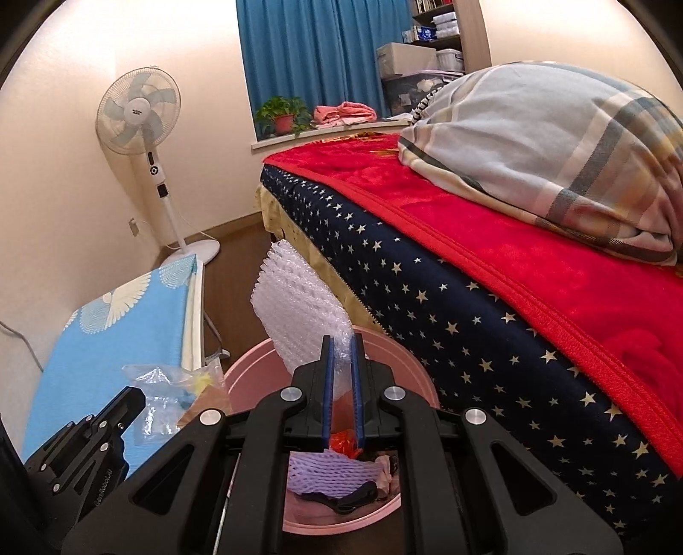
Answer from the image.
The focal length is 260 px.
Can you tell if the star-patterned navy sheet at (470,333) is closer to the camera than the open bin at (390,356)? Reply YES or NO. YES
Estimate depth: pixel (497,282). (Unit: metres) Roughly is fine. The depth is 0.16 metres.
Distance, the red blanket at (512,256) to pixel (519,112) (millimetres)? Around 171 millimetres.
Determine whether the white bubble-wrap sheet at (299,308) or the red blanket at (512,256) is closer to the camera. That's the white bubble-wrap sheet.
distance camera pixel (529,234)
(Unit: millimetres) Roughly 193 millimetres.
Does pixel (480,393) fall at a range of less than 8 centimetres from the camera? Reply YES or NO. NO
